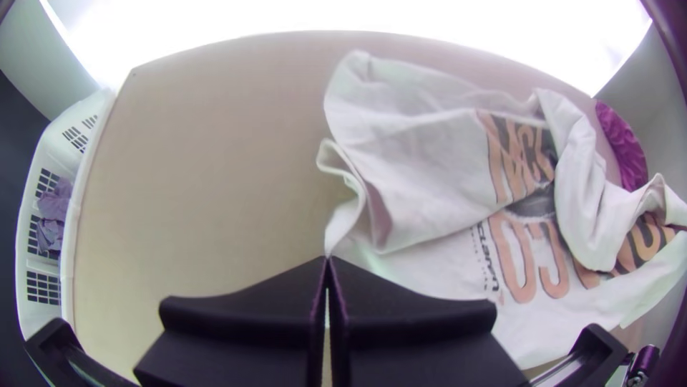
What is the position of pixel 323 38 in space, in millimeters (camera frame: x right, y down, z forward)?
(-3, -230, 302)

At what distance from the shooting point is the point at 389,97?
0.235 meters

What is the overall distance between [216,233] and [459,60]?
401 millimetres

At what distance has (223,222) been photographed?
0.710 ft

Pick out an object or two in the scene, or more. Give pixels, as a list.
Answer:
- shirt (430,179)

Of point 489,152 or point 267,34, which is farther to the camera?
point 267,34

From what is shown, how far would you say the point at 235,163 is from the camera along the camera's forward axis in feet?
0.776

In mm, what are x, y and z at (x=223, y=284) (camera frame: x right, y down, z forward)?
(-92, 77, 198)

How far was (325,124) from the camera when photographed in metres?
0.251

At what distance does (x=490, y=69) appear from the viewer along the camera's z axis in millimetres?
295

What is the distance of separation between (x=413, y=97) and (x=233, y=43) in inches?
10.87

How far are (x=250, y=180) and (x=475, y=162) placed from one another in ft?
0.706

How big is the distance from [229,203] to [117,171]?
185 millimetres

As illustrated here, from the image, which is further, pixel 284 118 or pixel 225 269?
pixel 284 118

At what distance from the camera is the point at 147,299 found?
0.619 feet

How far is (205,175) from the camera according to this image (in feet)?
0.762

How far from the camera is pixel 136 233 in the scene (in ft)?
0.692
